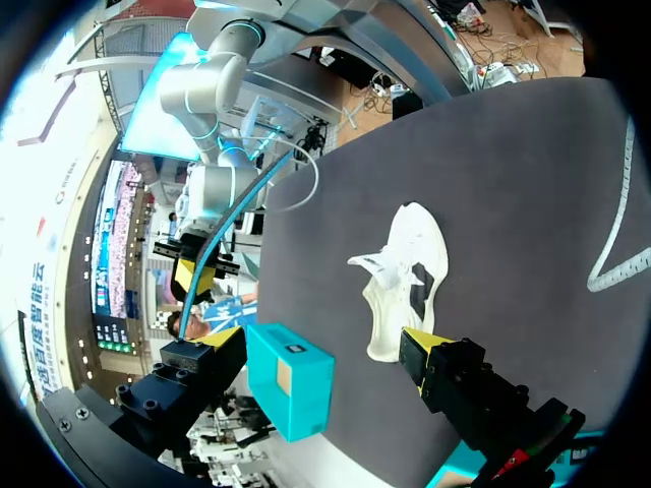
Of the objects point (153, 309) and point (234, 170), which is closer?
point (234, 170)

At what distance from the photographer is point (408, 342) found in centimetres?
9.0

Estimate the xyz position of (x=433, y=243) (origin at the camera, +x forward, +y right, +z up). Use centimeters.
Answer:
(33.3, 18.8, 1.0)

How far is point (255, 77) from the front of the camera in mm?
1334

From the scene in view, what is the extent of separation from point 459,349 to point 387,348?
0.28 meters

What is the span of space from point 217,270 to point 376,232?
35.7 cm

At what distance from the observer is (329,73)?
1704 mm

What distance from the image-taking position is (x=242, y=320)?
4.500ft

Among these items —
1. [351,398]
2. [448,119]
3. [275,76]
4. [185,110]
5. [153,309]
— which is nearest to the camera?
[185,110]

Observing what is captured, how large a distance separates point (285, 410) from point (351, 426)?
0.30 metres

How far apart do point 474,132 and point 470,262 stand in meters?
0.26

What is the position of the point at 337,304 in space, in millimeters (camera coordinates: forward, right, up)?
(576, 38, -151)

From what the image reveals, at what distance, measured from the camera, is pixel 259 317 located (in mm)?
1039

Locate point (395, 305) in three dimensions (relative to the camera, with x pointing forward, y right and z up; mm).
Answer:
(323, 115, -90)

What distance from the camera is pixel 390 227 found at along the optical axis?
46.4 centimetres

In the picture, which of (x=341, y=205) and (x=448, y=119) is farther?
(x=341, y=205)

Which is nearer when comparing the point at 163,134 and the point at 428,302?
the point at 428,302

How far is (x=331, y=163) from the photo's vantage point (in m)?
0.68

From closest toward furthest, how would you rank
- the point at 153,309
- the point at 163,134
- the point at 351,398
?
the point at 351,398 < the point at 163,134 < the point at 153,309

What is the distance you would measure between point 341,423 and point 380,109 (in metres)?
2.05

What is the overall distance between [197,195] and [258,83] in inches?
66.89

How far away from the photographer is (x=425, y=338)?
0.08 m

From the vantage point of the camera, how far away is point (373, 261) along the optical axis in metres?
0.30
